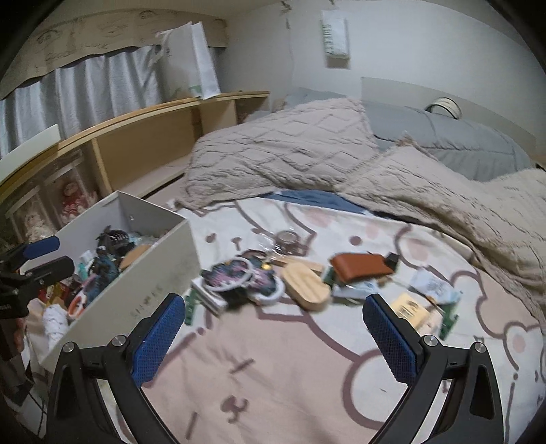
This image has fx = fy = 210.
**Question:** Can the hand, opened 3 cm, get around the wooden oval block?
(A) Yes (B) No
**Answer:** B

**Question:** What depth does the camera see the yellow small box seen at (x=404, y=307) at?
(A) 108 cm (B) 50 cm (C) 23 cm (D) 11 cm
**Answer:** C

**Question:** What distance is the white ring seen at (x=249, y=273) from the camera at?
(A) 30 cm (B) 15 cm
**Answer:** A

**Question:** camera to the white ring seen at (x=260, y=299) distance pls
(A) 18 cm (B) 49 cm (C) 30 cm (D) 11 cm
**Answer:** C

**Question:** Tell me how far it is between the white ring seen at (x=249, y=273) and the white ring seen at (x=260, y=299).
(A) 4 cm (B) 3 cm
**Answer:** A

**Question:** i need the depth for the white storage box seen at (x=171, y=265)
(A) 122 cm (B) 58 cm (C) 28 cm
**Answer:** C

